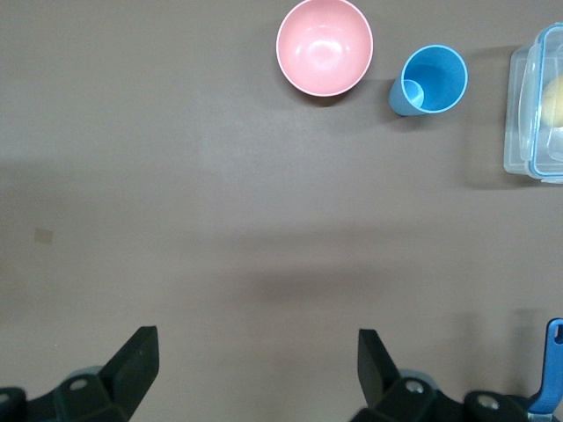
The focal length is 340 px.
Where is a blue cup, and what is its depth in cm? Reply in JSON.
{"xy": [431, 83], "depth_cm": 49.7}
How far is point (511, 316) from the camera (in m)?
0.567
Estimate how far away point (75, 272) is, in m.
0.574
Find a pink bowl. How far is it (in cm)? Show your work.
Pixel: (325, 40)
Opposite edges: (276, 48), (372, 48)
Apparent size = 372 - 276 = 96 px
Real size ≈ 13.6 cm
Distance = focal length * real size / apparent size = 340 * 13.6 / 96 = 48.2 cm
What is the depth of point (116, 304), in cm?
57.9
